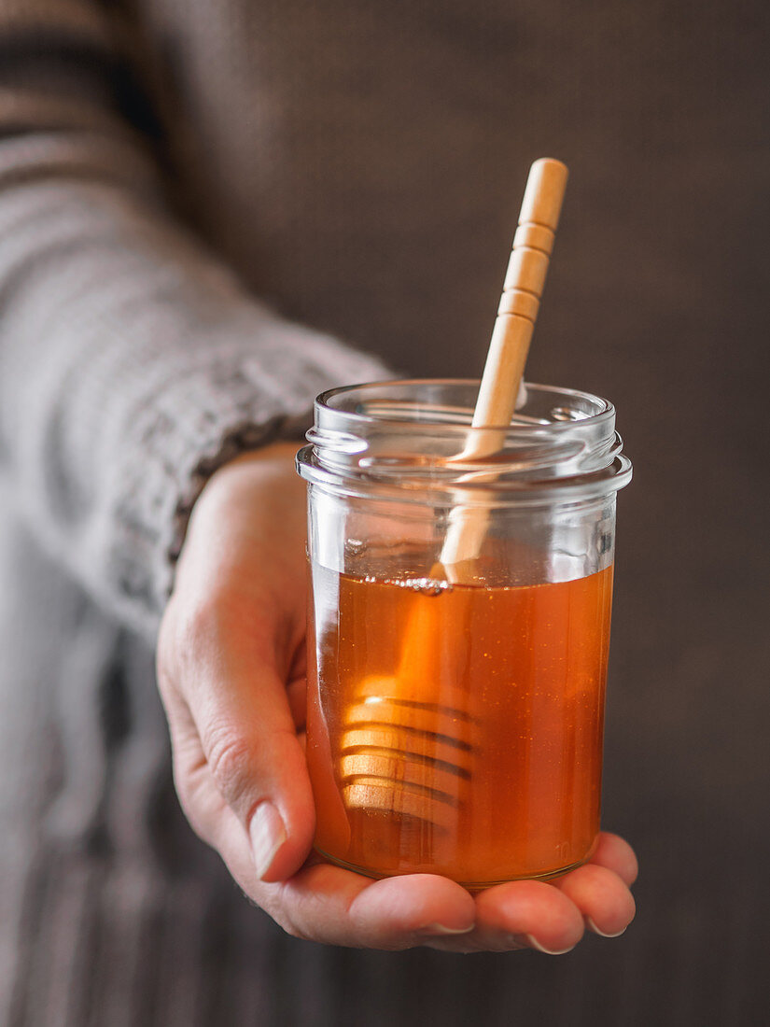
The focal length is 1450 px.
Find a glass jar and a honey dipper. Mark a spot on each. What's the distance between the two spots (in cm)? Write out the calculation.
Glass jar: pixel (462, 635), depth ≈ 30.9 cm
Honey dipper: pixel (417, 697), depth ≈ 31.3 cm
Difference in the image plane ≈ 1.7 cm
Depth difference = 31.3 − 30.9 = 0.4 cm
Distance = √(difference in the image plane² + depth difference²) = √(1.7² + 0.4²) = 1.7 cm
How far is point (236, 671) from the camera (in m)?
0.344
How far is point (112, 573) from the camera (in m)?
0.452
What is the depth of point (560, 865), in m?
0.328
